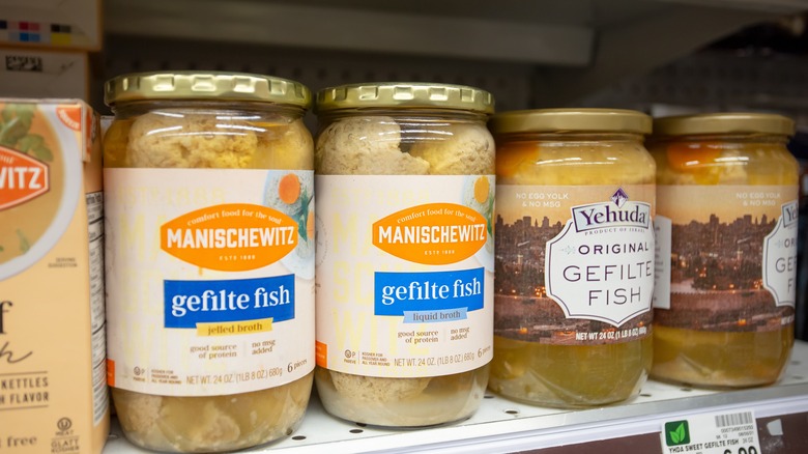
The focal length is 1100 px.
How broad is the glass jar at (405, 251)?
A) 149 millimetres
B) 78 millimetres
B
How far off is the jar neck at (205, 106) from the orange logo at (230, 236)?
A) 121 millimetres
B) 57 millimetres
B
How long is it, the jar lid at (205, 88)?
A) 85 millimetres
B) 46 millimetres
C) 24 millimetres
A
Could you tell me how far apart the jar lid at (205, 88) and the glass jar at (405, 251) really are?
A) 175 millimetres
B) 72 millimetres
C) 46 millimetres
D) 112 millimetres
D
